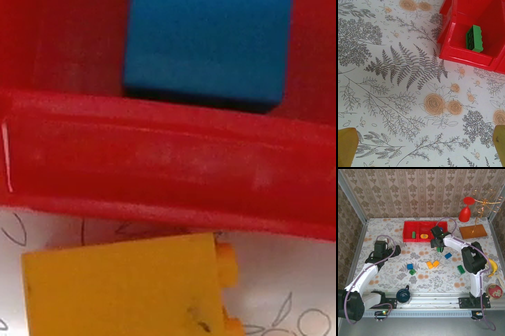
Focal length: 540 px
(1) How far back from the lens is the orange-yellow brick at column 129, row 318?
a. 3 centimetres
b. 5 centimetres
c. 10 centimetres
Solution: c
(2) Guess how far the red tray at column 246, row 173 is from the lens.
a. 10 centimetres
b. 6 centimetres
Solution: a
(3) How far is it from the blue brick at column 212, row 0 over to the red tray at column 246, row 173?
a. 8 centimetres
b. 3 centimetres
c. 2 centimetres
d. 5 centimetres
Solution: b
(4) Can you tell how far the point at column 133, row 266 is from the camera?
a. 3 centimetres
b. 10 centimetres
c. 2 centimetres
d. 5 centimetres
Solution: b
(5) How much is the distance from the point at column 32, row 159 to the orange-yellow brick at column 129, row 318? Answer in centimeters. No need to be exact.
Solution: 4 centimetres.
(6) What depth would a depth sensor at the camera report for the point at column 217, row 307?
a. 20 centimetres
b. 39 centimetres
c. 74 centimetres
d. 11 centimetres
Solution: d
